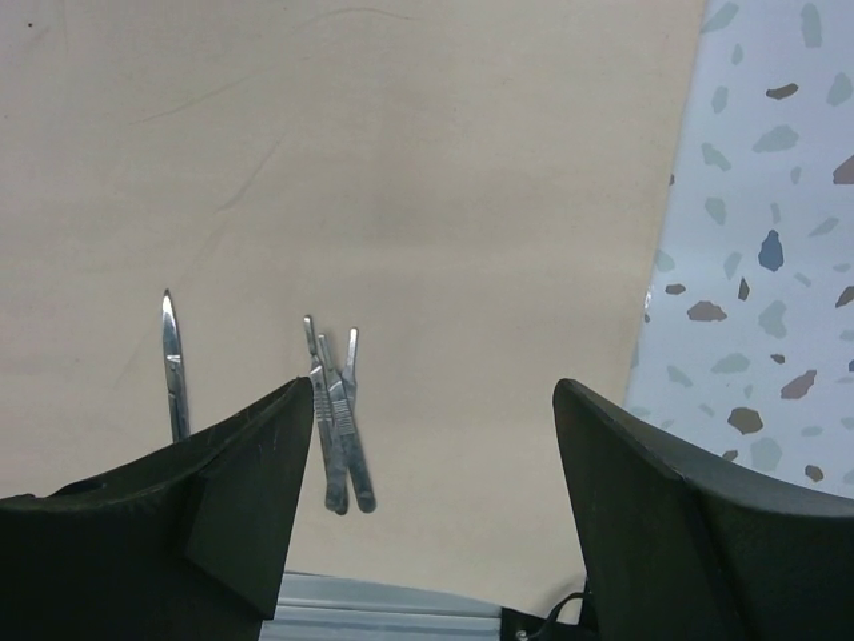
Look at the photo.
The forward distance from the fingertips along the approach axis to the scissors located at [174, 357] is 4.1 in.
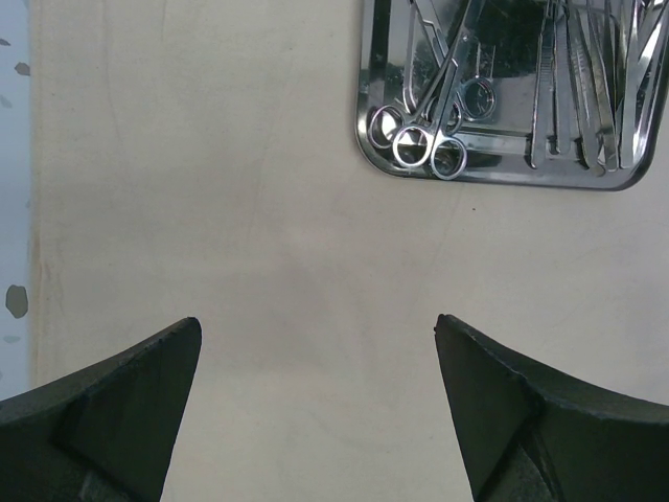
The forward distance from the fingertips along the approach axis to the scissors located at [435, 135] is 6.4 in.
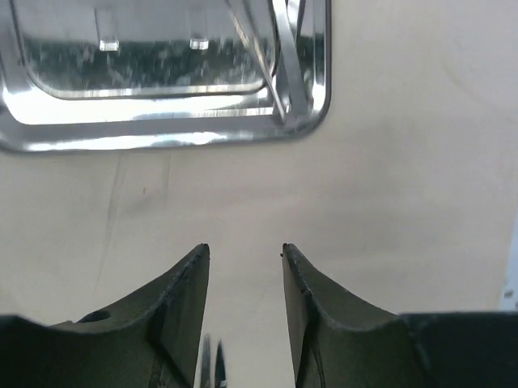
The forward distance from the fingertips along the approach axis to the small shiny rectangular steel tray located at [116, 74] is 5.0 in.
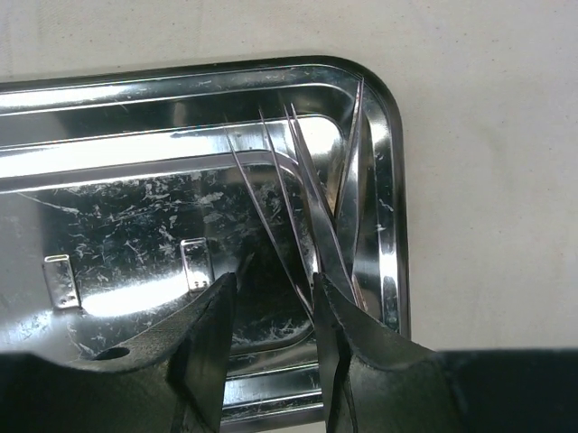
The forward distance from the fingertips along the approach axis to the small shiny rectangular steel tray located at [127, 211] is 0.9 in.
